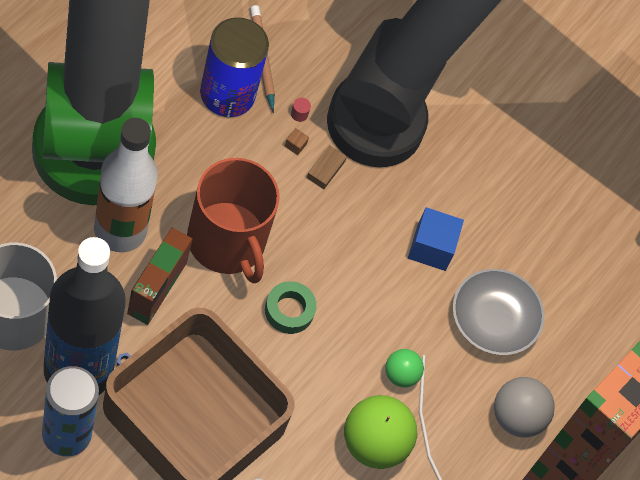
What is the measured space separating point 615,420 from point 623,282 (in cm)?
41.4

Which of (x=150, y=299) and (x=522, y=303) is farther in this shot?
(x=522, y=303)

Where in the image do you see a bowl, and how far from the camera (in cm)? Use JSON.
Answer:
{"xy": [498, 311], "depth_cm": 224.7}

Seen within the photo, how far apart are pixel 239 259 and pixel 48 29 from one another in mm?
378

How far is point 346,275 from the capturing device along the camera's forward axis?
224.1 centimetres

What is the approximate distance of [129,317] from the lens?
2.176 meters

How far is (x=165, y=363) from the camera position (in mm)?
2156

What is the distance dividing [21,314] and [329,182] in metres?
0.393

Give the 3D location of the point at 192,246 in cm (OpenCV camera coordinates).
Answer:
(-14.3, 0.7, 220.9)

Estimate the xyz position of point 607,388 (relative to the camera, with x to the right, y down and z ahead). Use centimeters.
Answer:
(28.0, 14.5, 191.9)

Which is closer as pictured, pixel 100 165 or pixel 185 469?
pixel 185 469

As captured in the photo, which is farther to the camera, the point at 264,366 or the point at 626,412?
the point at 264,366

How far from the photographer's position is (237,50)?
86.75 inches

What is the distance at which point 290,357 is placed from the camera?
2.186 m

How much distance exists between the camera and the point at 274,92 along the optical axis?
2.319 m

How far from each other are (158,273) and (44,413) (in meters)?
0.205

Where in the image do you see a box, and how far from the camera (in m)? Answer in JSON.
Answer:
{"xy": [159, 276], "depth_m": 2.130}

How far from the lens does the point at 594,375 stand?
2236 millimetres

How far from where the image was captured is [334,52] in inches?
93.18
